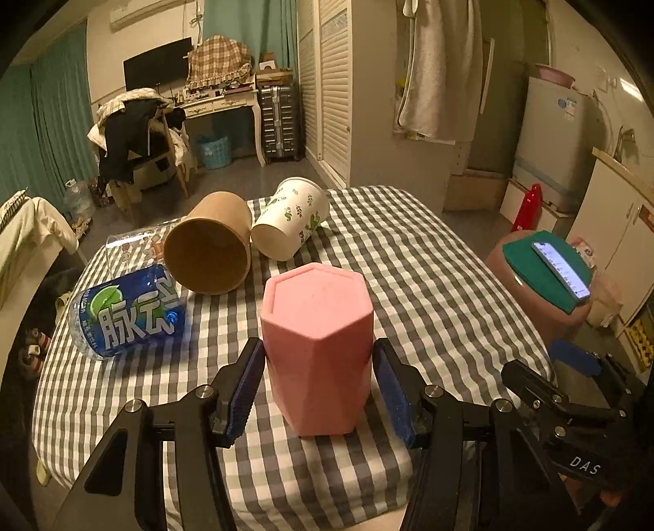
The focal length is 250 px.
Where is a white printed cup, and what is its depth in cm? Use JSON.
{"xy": [292, 225], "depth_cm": 25.0}
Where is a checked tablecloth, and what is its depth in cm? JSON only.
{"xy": [429, 278], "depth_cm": 25.0}
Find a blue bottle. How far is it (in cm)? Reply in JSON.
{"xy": [129, 313], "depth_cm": 16.0}
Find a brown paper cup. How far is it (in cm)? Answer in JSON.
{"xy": [209, 245], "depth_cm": 26.1}
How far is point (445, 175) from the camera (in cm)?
119.3
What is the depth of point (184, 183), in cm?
159.3
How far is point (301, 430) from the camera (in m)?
0.14
